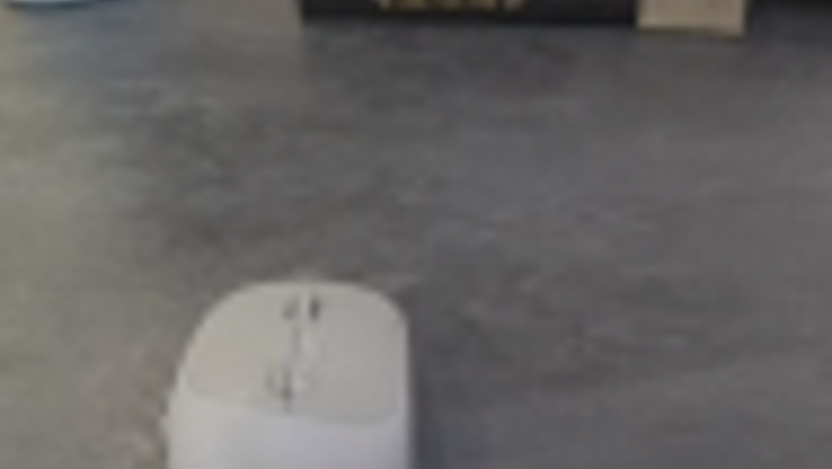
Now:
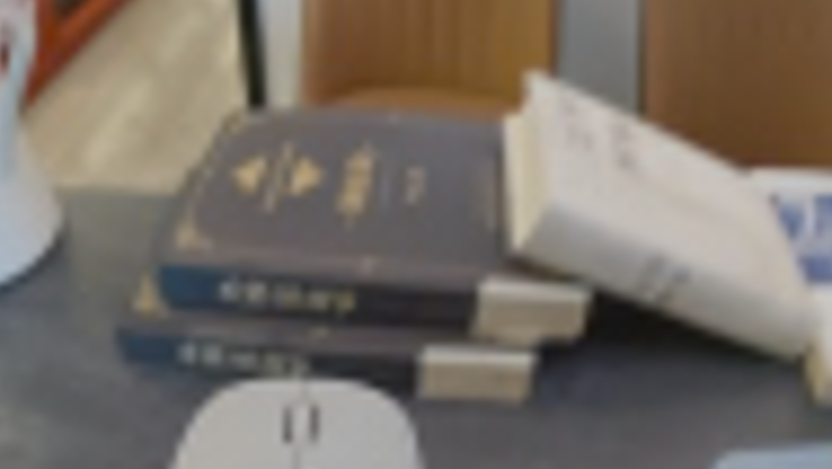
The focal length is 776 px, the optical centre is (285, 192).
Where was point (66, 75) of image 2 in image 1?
out of view
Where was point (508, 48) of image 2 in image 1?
out of view
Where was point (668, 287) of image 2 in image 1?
out of view
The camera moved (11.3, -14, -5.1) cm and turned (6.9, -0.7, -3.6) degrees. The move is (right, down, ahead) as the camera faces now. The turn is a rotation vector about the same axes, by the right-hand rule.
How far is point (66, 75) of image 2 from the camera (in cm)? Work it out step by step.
In image 1: out of view, so can't triangulate
Depth by eye: about 269.7 cm
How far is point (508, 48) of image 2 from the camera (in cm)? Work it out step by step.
In image 1: out of view, so can't triangulate
Depth by eye: about 121.8 cm
